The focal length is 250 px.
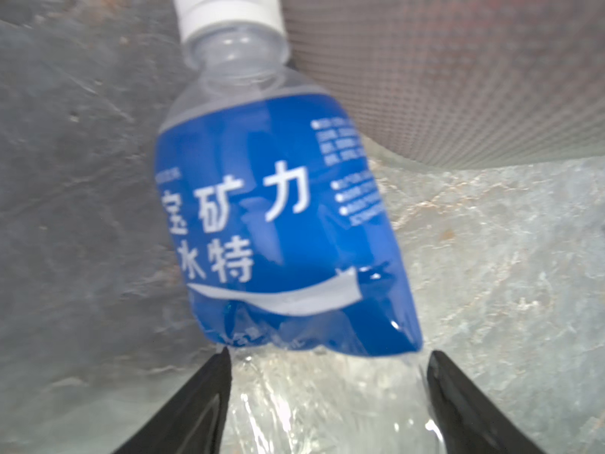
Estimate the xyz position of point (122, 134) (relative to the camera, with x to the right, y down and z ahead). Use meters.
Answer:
(-0.071, -0.035, 0.108)

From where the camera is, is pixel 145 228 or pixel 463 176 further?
pixel 463 176

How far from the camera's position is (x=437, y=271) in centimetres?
14.9

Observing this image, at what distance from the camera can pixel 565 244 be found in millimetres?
177

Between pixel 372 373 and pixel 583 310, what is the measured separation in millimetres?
191

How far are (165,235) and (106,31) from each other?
3.01 inches

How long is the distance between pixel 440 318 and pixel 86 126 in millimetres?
196

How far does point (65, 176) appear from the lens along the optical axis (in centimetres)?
10.5

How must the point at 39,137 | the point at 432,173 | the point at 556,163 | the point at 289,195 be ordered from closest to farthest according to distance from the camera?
the point at 289,195 < the point at 39,137 < the point at 432,173 < the point at 556,163

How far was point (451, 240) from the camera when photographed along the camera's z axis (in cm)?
15.0

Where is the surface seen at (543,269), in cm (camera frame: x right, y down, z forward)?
(17.7, 2.9, 17.2)

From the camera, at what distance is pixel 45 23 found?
0.100 metres

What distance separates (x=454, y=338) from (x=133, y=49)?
216 millimetres

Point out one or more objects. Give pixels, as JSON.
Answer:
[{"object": "blue-labelled bottle", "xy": [281, 220]}]

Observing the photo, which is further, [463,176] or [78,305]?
[463,176]

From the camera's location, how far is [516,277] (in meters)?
0.166

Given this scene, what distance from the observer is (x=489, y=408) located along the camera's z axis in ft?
0.209

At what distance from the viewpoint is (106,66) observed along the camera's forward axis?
4.14 inches
